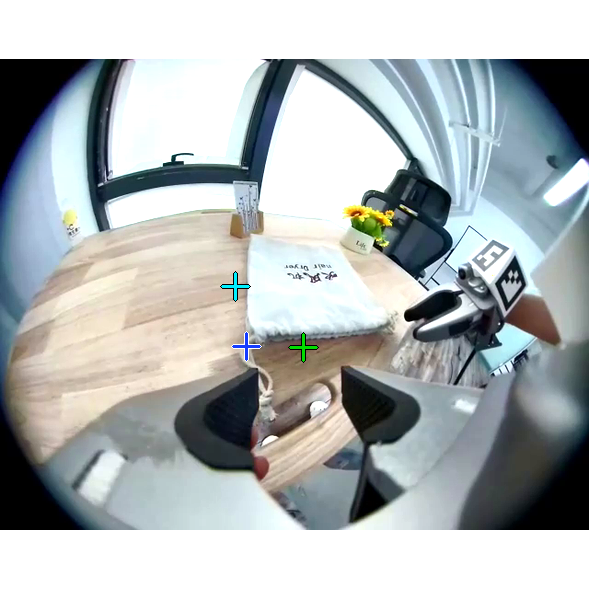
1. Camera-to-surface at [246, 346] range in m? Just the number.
0.154
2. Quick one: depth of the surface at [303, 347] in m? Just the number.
0.175
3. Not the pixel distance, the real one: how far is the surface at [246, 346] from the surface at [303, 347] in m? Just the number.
0.070
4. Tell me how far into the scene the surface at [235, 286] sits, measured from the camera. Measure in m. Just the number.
0.217
